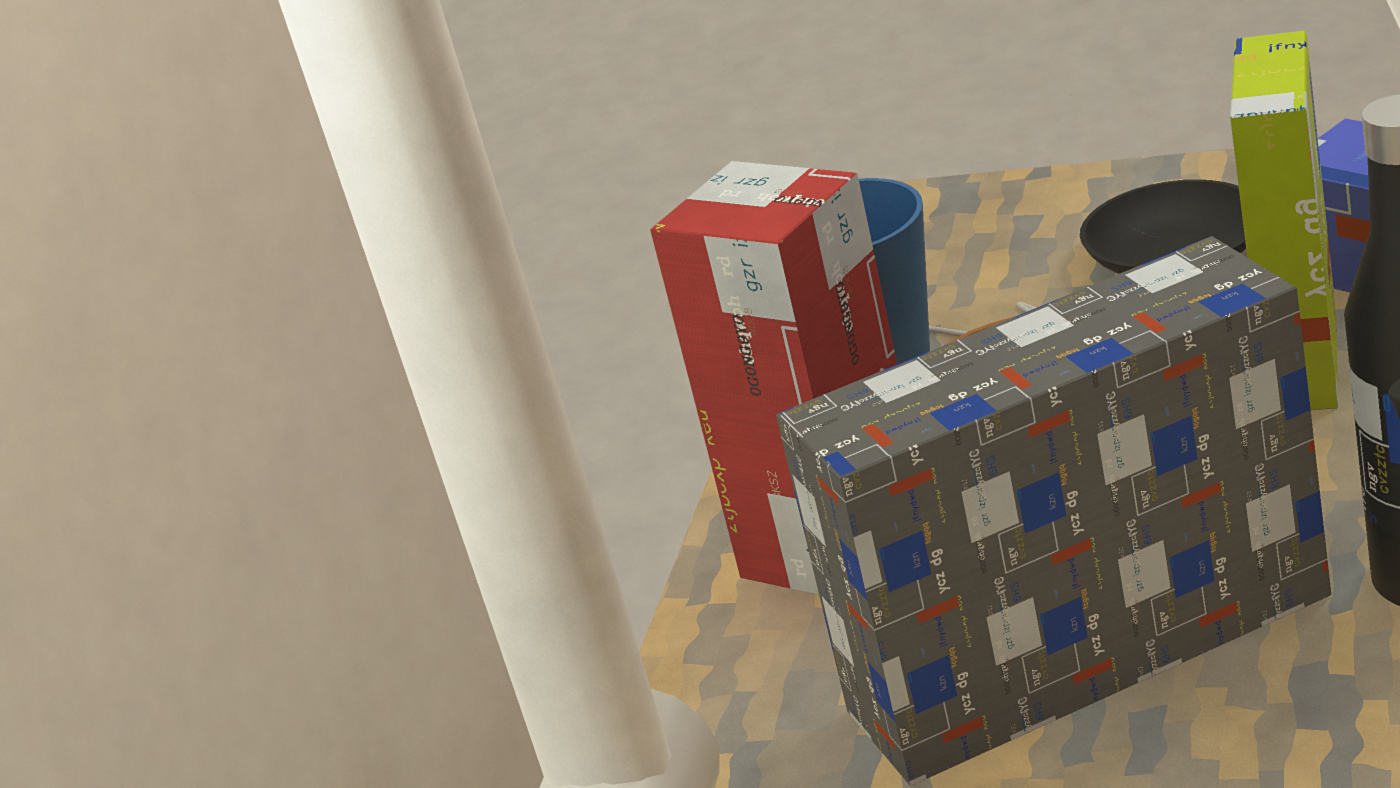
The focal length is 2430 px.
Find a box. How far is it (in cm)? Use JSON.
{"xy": [770, 333], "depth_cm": 111.1}
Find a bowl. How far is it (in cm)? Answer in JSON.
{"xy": [1162, 222], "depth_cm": 142.6}
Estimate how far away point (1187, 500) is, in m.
1.046
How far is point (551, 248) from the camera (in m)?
3.636
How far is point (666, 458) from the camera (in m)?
3.040
